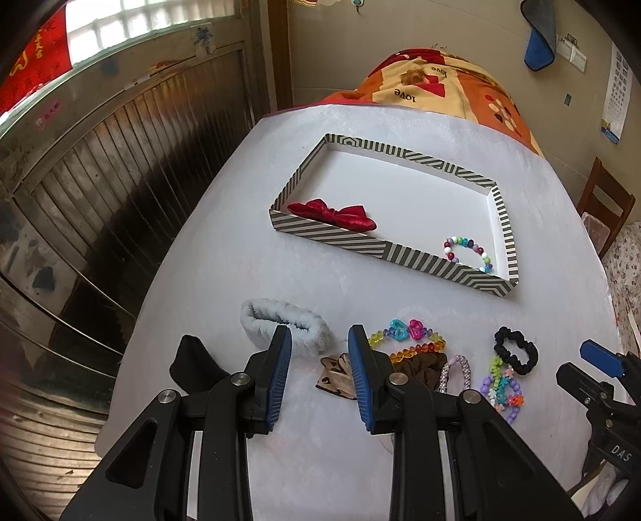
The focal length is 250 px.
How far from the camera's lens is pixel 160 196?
379 mm

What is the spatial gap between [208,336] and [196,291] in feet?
0.204

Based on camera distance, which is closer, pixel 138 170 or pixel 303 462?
pixel 303 462

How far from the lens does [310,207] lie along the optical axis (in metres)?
0.297

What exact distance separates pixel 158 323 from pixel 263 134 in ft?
1.370

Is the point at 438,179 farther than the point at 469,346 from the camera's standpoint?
Yes

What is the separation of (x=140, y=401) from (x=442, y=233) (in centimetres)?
44.6

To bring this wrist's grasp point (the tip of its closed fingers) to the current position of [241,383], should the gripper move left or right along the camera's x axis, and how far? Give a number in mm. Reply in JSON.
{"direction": "left", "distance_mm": 27}

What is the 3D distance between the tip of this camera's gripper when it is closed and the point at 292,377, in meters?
0.118

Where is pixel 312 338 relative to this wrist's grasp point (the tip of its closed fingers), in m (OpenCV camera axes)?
(-0.006, 0.023, 0.066)

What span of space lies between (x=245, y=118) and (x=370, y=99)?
1.192ft

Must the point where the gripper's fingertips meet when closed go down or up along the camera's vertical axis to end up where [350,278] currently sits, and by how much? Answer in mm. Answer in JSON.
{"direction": "up", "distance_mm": 24}

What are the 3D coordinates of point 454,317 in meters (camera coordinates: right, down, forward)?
(0.155, 0.056, 0.251)

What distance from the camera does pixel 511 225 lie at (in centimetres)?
33.6

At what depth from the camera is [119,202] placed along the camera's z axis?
0.284 meters

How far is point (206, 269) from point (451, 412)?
0.296 metres

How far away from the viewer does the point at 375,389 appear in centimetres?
7.4

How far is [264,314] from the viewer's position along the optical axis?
21.5 centimetres

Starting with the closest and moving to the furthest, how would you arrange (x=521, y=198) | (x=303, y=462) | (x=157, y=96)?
(x=303, y=462) < (x=157, y=96) < (x=521, y=198)

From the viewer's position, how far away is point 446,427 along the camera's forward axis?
2.44 inches

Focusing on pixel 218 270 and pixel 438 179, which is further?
pixel 438 179

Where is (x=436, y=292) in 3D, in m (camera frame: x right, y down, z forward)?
(0.137, 0.028, 0.269)

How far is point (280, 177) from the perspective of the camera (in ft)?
1.258

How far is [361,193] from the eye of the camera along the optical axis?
1.177ft

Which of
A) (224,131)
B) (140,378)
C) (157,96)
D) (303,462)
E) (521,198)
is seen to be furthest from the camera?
(224,131)

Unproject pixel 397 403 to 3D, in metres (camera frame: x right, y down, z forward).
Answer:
(0.025, 0.044, 0.070)
